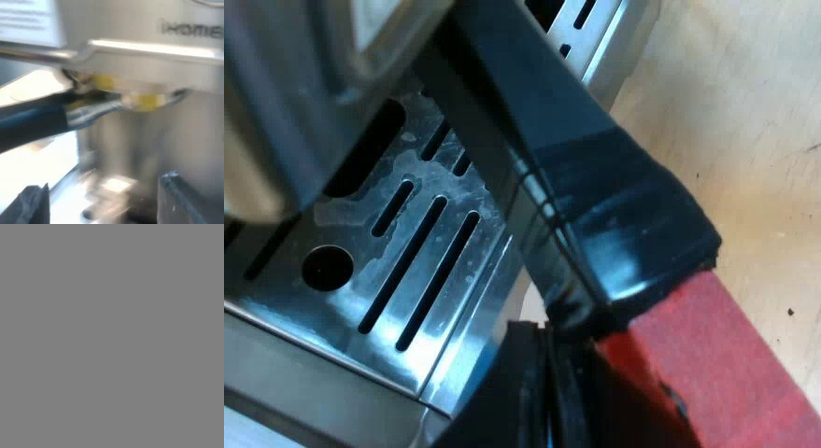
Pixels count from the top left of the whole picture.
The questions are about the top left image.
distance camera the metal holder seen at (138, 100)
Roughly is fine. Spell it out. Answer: twenty-three centimetres
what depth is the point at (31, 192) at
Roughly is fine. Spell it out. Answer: eleven centimetres
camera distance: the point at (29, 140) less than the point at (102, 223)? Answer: yes
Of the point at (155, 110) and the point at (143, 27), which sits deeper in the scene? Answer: the point at (155, 110)
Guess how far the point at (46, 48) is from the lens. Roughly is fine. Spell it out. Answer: eighteen centimetres
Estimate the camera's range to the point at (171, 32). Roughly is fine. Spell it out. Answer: fourteen centimetres
